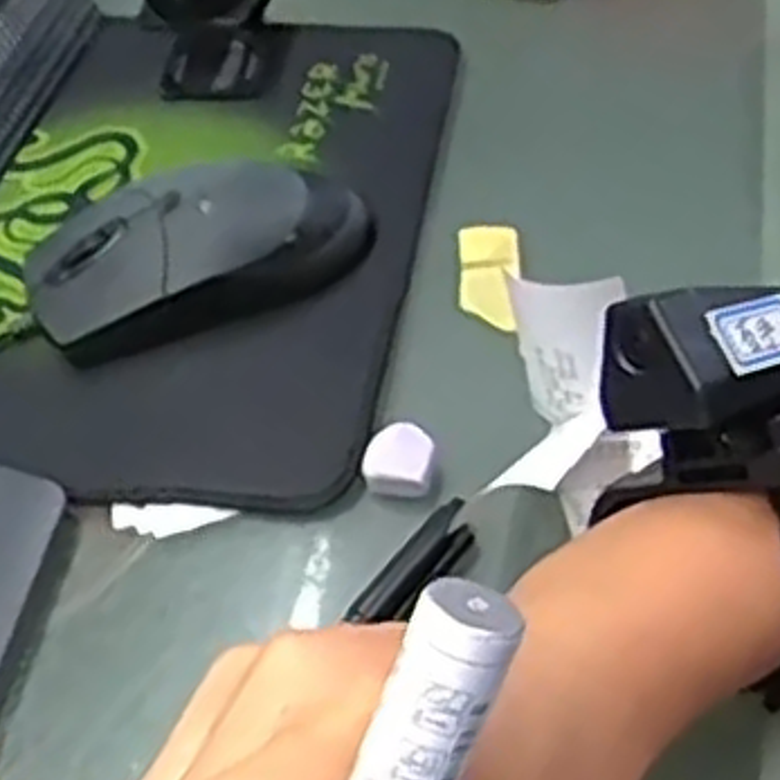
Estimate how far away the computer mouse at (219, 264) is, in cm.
44.1
